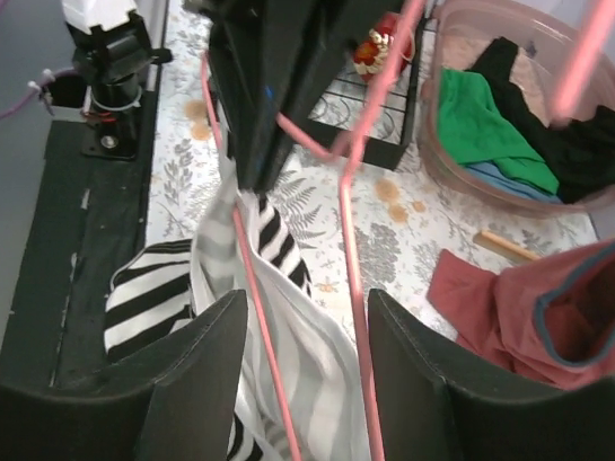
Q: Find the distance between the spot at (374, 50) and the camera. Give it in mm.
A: The depth is 662 mm.
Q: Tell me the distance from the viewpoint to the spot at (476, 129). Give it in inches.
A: Estimated at 26.7 in.
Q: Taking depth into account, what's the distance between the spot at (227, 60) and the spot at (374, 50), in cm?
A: 49.3 cm
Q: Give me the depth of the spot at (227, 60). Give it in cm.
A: 22.6 cm, roughly.
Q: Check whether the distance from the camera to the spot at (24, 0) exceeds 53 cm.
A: Yes.
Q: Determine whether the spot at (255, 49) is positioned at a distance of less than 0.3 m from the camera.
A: Yes.
